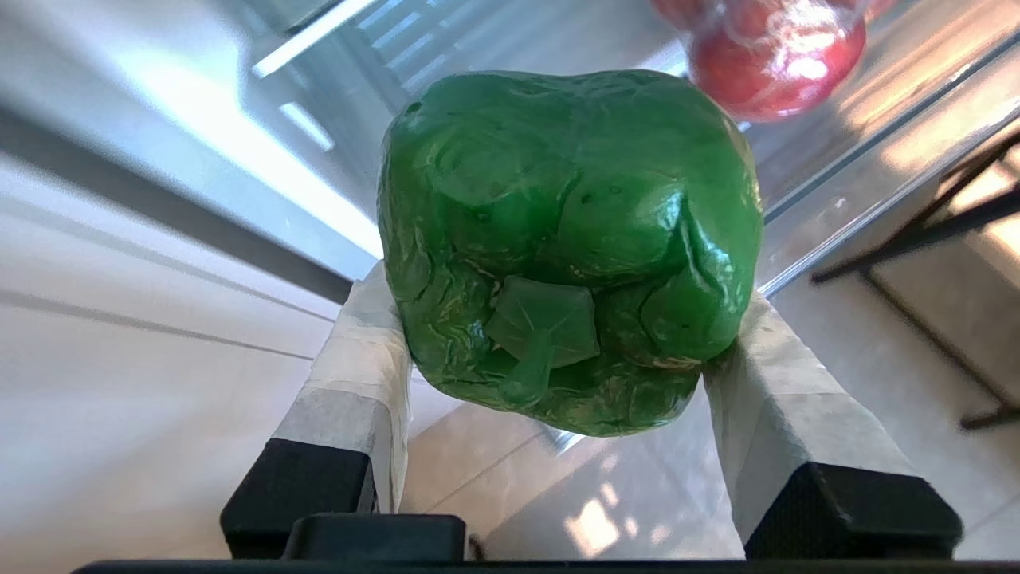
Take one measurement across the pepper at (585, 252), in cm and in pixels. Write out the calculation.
Actual size ≈ 6.4 cm
Opposite edges: (384, 254), (759, 252)
Apparent size = √((759 − 384)² + (254 − 252)²) = 375 px
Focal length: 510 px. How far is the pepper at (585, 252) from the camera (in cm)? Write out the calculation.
Depth = focal length × actual size / apparent size = 510 × 6.4 / 375 = 8.7 cm
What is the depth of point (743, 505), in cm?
8.3
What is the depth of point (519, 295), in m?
0.090
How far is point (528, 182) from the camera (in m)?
0.079
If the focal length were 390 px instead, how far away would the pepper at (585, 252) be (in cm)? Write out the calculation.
Depth = focal length × actual size / apparent size = 390 × 6.4 / 375 = 6.7 cm
